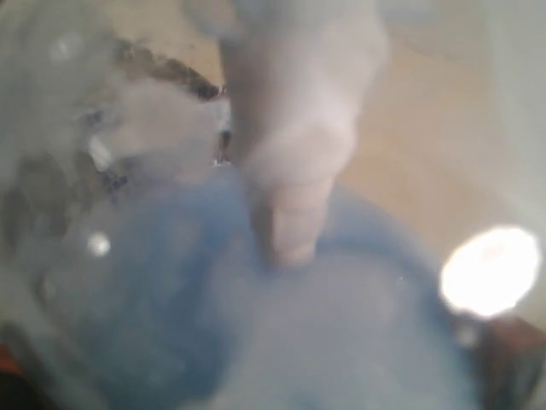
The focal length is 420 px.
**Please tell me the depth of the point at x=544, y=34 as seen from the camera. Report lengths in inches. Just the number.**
13.0

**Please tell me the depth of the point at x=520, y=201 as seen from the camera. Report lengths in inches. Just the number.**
10.4

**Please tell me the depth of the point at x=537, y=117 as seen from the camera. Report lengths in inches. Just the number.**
12.0

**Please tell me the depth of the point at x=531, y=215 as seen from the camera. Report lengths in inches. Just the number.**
10.3

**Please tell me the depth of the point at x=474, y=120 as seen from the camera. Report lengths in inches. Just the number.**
11.1

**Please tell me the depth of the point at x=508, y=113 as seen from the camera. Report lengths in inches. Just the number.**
11.7

